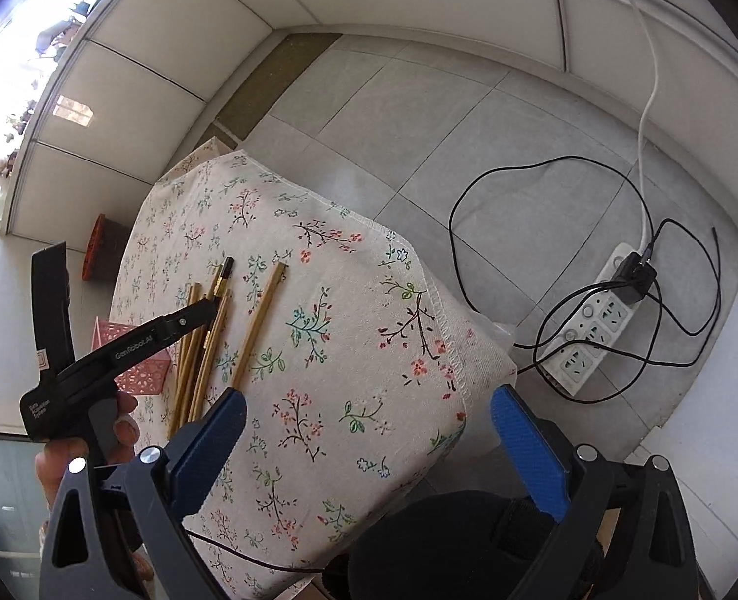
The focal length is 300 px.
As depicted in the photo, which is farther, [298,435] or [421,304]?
[298,435]

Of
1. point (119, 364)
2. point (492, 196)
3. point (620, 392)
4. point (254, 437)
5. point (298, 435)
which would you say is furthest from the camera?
point (492, 196)

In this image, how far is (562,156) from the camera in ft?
1.23

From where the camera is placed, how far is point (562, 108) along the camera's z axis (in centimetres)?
37.8

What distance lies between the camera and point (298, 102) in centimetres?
71.6

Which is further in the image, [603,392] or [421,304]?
[603,392]

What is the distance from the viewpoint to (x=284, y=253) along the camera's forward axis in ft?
0.81

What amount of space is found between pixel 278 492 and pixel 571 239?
0.47m

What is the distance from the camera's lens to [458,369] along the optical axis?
0.538 ft

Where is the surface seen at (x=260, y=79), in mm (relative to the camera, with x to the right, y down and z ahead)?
(-406, -828, 870)

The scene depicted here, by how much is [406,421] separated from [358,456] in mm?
44

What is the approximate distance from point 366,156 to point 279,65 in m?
0.71

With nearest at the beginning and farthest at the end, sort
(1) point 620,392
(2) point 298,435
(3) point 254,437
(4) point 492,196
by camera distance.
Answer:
(2) point 298,435 < (3) point 254,437 < (1) point 620,392 < (4) point 492,196

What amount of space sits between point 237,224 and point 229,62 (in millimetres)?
1086

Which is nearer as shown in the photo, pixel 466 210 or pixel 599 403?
pixel 599 403

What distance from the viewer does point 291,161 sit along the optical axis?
0.67 meters

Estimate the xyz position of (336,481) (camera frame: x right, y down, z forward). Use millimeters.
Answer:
(-23, 130, 191)

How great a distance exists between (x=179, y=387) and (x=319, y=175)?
50.6cm

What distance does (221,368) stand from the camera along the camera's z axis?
271 millimetres

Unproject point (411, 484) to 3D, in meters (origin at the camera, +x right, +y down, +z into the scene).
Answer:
(0.029, 0.126, 0.180)

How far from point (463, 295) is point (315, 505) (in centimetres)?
34.0

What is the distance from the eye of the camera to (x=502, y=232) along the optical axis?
0.41 metres

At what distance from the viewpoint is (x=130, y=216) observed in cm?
97.9
